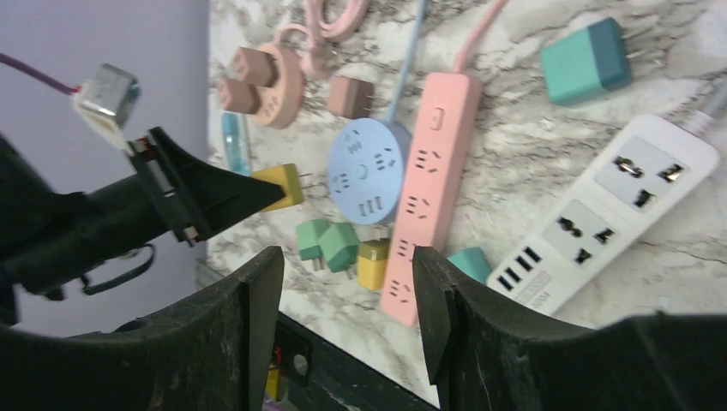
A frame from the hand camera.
From the camera's view, if a tape measure were pulled out from the gripper to reach the teal plug near (586,66), which way would it extend, right or left?
Answer:
right
Is `depth(the round blue socket near (369,150)) - depth(the teal plug near (586,66))` negative or positive?
Answer:
positive
Would the round blue socket near (369,150) have to move leftward in the image to sit directly above or below the white multi-socket power strip near (655,163)?
Answer:
no
With zero at the image's left edge, would a horizontal ruler reading at the pink power strip near (453,90) exceed one at the teal plug near (586,66)?
Answer:
no
Relative to the white multi-socket power strip near (655,163), is steering to the left a move toward or away from it?
Answer:
away from
Is `depth(the round blue socket near (369,150)) - depth(the teal plug near (586,66))` positive or negative?
Answer:
positive
